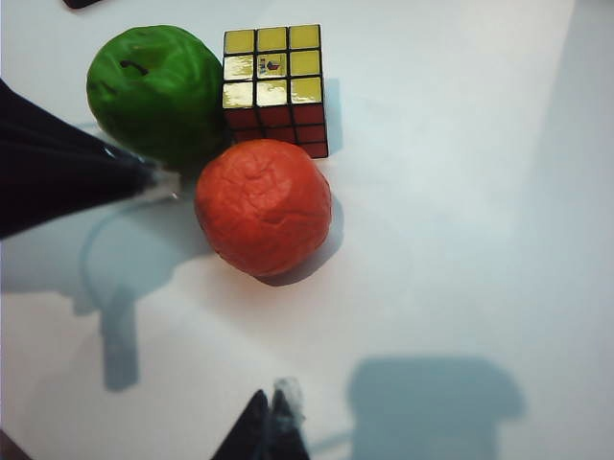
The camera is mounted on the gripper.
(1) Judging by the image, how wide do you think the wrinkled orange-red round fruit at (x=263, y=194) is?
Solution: 6.5 centimetres
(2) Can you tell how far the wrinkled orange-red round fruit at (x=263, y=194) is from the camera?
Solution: 20.4 centimetres
